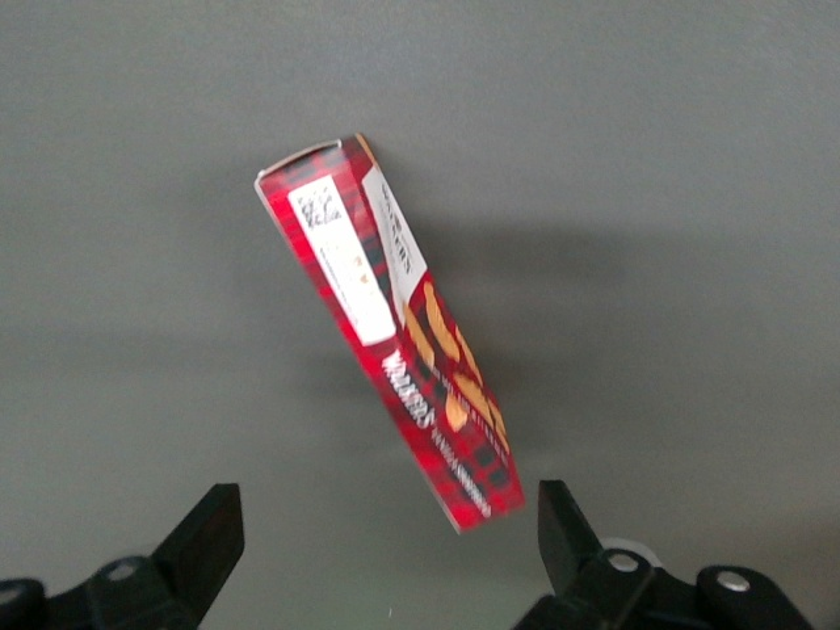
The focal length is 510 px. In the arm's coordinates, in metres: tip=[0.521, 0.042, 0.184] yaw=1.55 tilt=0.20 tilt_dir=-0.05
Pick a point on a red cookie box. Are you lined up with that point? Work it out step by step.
Red cookie box: at (394, 348)
Where the gripper would land: (397, 373)
Error right in the picture ≈ 0.000 m
Error up in the picture ≈ 0.013 m
Picture right, in the arm's axes = (cos(yaw), sin(yaw)) = (cos(1.55), sin(1.55)) = (0.021, 1.000)
Picture up, in the arm's axes = (-sin(yaw), cos(yaw)) = (-1.000, 0.021)
Move = error right * picture right + error up * picture up = 0.000 * (0.021, 1.000) + 0.013 * (-1.000, 0.021) = (-0.013, 0.000) m
Goal = tip + move = (0.521, 0.042) + (-0.013, 0.000) = (0.508, 0.042) m
Length of the move = sqrt((-0.013)^2 + 0.000^2) = 0.013 m
Lined up (within 0.02 m)? 0.013 < 0.02, so yes
